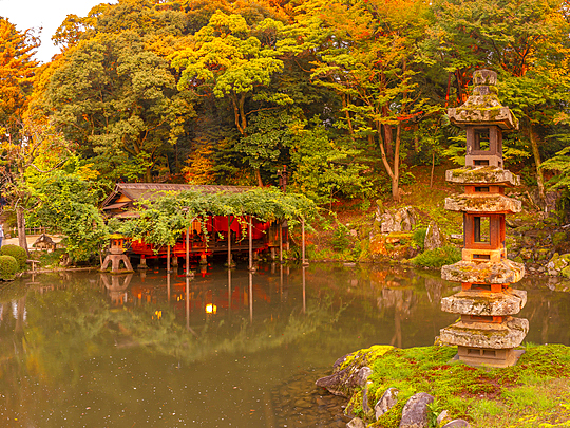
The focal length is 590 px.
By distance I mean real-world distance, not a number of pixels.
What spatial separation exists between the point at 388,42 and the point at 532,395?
81.5 ft

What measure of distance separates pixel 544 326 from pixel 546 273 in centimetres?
918

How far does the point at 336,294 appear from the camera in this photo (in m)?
18.2

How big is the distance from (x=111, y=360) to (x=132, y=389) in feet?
5.69

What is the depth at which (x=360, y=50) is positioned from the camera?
1168 inches

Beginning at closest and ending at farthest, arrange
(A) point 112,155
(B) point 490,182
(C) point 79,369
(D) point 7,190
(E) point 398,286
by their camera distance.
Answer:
(B) point 490,182 < (C) point 79,369 < (E) point 398,286 < (D) point 7,190 < (A) point 112,155

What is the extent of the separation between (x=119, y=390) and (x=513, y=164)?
27.3m

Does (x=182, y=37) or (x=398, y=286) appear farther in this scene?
(x=182, y=37)

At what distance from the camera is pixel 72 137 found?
30067 millimetres

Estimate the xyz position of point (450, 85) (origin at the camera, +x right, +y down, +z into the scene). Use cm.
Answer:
(812, -643, 3102)

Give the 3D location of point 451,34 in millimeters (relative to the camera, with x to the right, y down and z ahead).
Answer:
(7213, -7913, 27384)

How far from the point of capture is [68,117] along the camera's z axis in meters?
27.8

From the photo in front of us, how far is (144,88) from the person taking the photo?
28736mm

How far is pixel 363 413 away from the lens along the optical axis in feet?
25.2

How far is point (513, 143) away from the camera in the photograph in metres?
28.6

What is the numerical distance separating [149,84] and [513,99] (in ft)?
53.0

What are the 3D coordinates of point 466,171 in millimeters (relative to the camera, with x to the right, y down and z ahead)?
(2383, -564, 8330)

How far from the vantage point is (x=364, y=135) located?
112 ft

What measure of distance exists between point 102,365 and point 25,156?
1716 cm

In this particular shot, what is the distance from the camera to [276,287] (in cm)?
1944

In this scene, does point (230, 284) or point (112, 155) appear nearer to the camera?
point (230, 284)

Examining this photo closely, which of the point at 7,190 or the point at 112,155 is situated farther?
the point at 112,155

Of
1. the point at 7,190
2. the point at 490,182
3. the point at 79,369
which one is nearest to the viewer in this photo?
the point at 490,182
